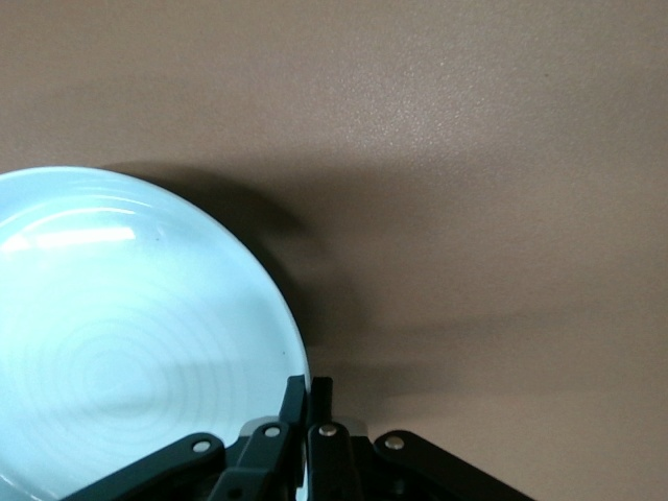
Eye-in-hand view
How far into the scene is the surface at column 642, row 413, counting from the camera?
Approx. 17.1 cm.
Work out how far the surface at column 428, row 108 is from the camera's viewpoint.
Approx. 14.9 cm.
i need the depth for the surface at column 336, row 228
Approx. 16.1 cm.
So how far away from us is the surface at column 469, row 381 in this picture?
Approx. 17.2 cm.
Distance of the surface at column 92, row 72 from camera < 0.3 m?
Yes.
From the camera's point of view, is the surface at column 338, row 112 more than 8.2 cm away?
Yes.
